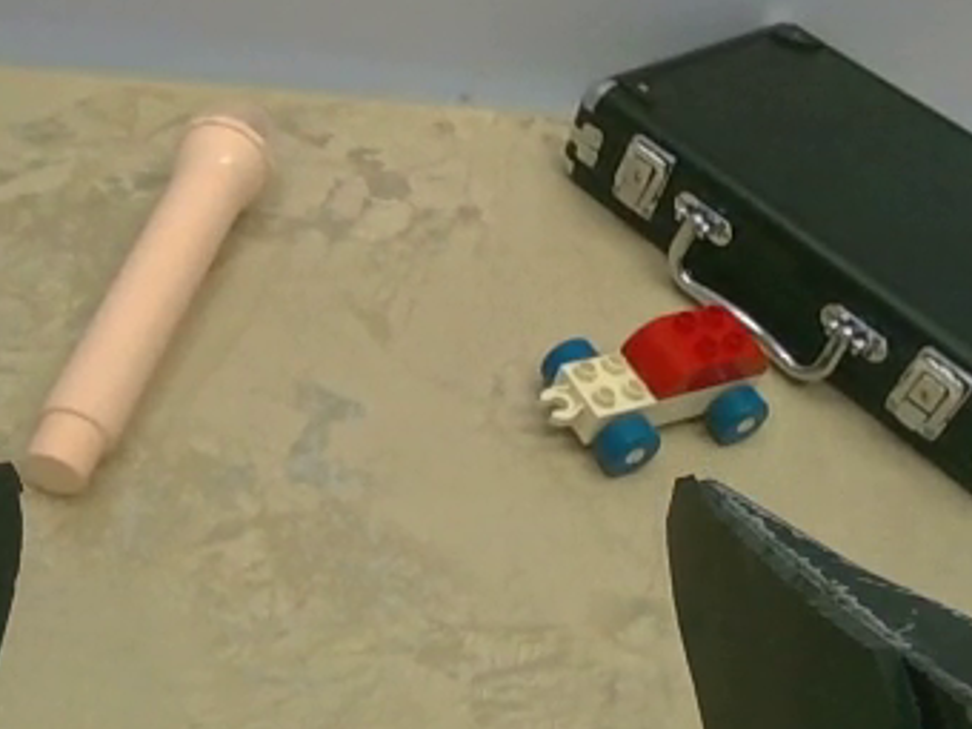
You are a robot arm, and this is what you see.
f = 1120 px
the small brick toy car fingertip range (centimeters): 36
